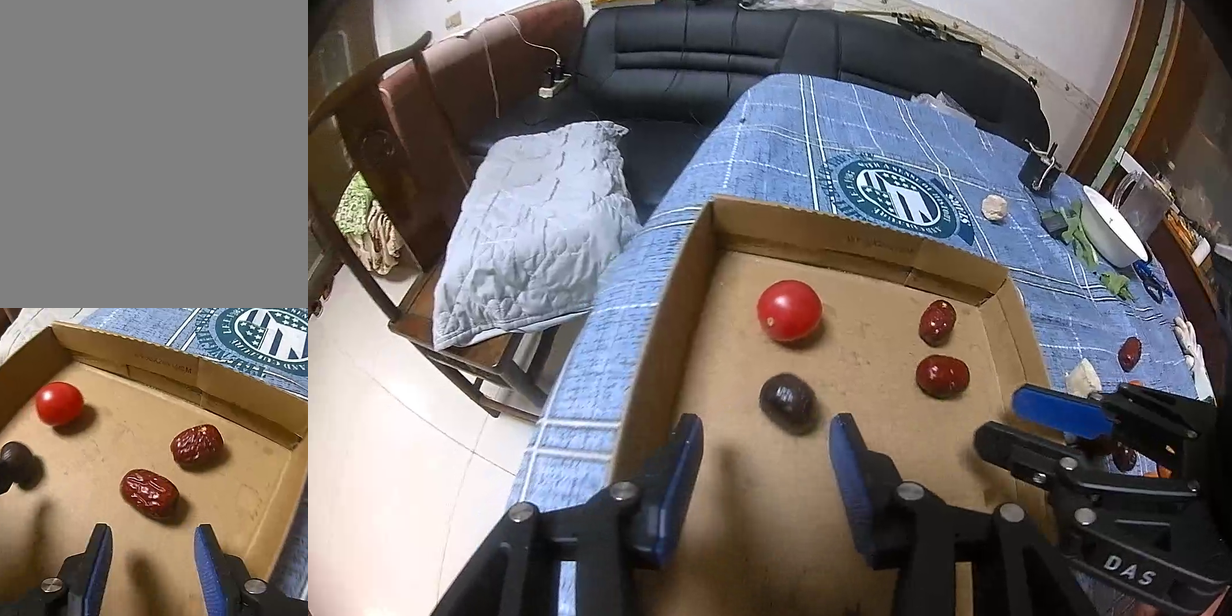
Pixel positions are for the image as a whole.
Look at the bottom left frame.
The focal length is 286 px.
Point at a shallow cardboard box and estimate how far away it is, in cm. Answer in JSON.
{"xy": [245, 390], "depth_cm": 14.8}
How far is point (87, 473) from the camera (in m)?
0.165
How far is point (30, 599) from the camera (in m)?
0.067
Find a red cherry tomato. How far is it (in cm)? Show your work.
Position in the image: (59, 403)
Endpoints: (38, 417), (79, 390)
Apparent size = √((79 - 38)² + (417 - 390)²) = 49 px
Actual size ≈ 3.1 cm
Depth = focal length · actual size / apparent size = 286 · 3.1 / 49 = 18.1 cm
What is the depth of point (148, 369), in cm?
18.0
